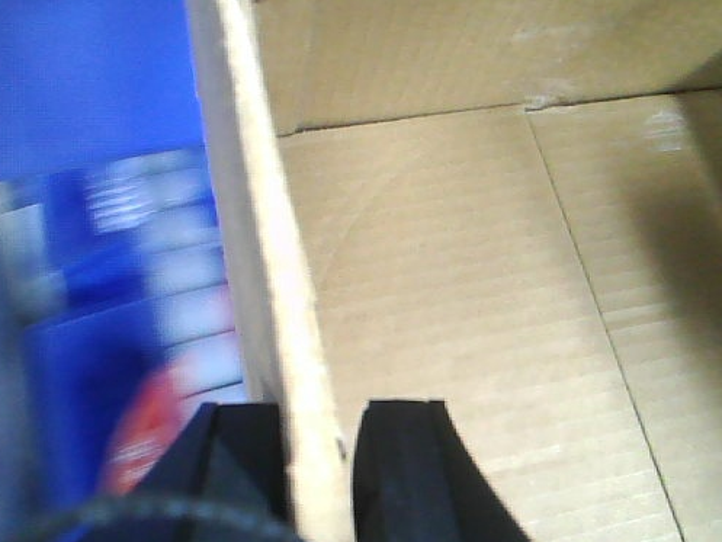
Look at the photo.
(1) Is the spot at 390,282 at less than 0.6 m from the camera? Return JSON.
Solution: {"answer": true}
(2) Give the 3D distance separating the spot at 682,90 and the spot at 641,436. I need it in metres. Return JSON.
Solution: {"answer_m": 0.182}
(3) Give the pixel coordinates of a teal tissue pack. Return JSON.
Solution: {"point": null}
